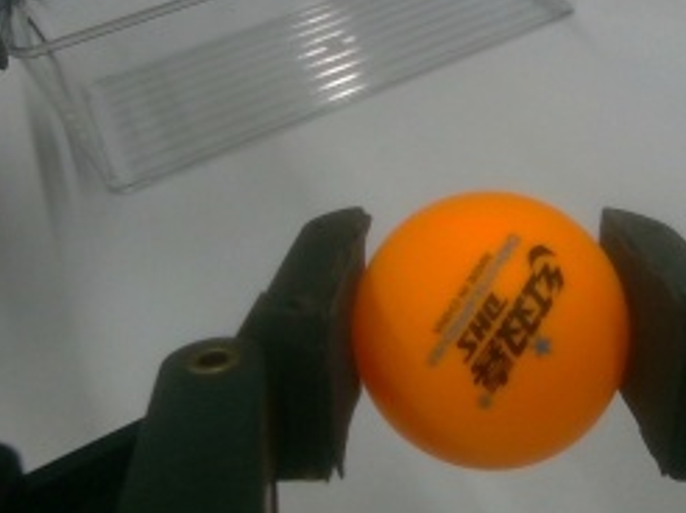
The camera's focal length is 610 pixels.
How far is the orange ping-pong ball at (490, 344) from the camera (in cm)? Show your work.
Real size ≈ 3.6 cm
Edge pixels: (490, 193), (490, 466)
Apparent size = 466 - 193 = 273 px
Depth = focal length · real size / apparent size = 610 · 3.6 / 273 = 8.0 cm
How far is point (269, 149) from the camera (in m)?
0.274
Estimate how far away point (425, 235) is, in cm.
8.2
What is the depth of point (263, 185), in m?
0.260
